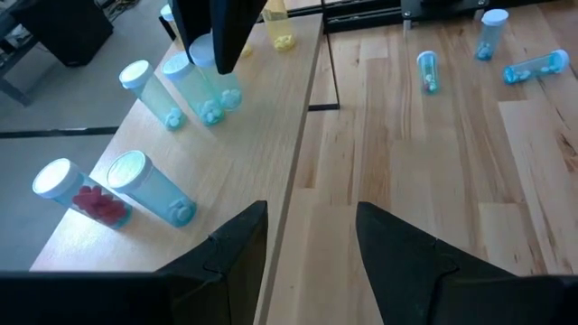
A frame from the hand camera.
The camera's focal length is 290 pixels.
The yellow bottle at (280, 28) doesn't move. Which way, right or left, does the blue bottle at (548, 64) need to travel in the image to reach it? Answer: Left.
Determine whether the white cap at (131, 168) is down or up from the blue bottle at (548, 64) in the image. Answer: Down.
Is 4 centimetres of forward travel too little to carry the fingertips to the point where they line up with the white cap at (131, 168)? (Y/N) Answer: Y.
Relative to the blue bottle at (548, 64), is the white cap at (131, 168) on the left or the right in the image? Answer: Left.
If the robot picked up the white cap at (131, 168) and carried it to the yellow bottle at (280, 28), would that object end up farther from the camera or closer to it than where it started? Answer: Farther.
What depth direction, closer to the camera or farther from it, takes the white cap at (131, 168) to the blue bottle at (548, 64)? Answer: Farther.
